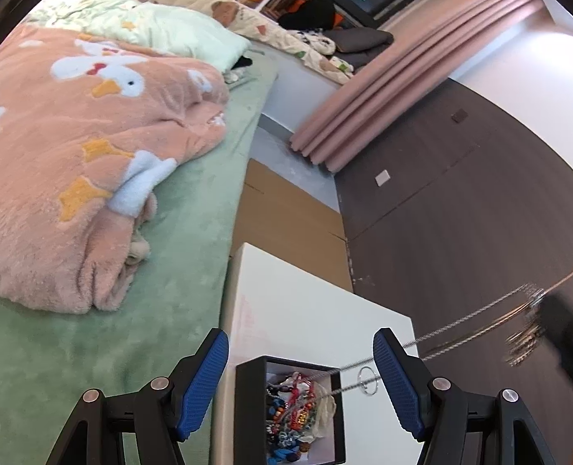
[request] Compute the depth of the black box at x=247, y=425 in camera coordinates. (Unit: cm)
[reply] The depth is 18 cm.
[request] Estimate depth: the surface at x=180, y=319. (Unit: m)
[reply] Around 0.25 m.
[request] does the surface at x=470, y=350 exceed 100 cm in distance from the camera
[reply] Nope.
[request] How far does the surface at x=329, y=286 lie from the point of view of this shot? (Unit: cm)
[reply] It's 43 cm away.
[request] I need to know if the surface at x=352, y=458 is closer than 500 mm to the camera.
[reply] Yep.
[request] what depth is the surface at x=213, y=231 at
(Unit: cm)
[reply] 35 cm, roughly.
